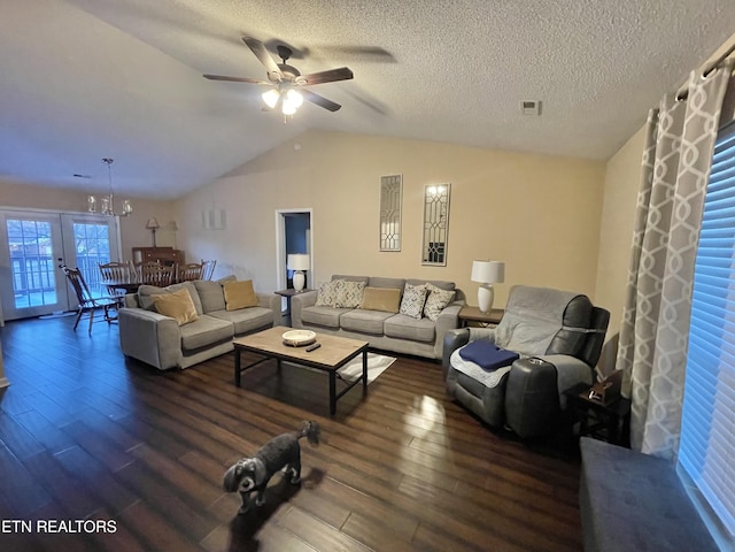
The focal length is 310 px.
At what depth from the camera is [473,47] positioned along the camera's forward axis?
5.98 feet

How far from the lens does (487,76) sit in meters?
2.10

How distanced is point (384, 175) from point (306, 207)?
5.03ft

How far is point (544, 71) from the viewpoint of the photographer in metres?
1.90

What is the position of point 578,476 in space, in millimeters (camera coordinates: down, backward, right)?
(1223, -1867, 1286)

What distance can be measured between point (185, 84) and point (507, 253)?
4.35 m

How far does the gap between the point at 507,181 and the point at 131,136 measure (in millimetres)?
5038

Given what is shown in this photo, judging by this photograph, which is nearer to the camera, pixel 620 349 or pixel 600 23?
pixel 600 23

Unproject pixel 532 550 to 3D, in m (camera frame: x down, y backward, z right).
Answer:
(1.26, -1.41, 0.76)

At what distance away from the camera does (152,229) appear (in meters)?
6.83

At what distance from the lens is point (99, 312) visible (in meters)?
5.87

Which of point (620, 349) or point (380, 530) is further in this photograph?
point (620, 349)

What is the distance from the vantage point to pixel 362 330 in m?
3.89

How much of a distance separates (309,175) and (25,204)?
476cm

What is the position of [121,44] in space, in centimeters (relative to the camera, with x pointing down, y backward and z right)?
(-217, -288, -231)

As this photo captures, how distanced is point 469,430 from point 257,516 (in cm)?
152

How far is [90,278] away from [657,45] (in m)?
8.27

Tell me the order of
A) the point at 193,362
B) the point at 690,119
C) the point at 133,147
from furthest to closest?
the point at 133,147
the point at 193,362
the point at 690,119

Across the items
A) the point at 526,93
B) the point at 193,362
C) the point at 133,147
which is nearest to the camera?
the point at 526,93

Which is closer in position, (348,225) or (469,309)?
(469,309)

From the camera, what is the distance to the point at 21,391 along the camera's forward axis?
2.78 meters

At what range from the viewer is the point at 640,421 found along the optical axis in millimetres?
1679

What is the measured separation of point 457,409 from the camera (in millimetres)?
2590
